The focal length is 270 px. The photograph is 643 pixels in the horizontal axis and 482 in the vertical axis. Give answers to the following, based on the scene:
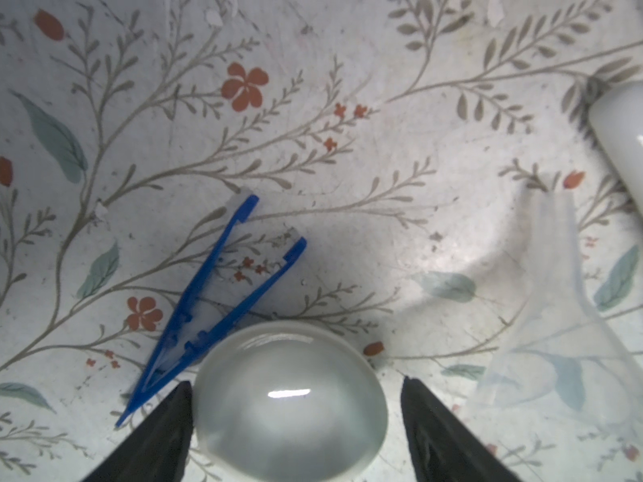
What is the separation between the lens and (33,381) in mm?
107

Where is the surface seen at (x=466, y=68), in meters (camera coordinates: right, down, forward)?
(0.044, -0.049, 0.087)

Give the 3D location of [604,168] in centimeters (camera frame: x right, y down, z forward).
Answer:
(9.1, -2.2, 9.6)

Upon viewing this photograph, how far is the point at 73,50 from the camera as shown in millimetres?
79

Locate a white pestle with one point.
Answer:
[638,167]

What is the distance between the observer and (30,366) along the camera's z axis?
105 millimetres

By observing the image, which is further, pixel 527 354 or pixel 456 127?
pixel 527 354

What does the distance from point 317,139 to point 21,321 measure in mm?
137

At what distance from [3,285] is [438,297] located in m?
0.170

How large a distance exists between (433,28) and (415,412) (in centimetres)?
11.0

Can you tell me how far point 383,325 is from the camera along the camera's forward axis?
10.8 cm

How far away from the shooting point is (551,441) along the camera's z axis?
12.4 cm

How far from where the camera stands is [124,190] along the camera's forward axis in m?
0.090

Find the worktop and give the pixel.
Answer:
[329, 125]

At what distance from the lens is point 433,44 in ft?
0.279

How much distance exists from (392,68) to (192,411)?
0.123 metres

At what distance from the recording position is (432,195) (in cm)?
9.6

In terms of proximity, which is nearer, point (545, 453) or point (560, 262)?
point (560, 262)

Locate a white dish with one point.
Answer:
[290, 413]
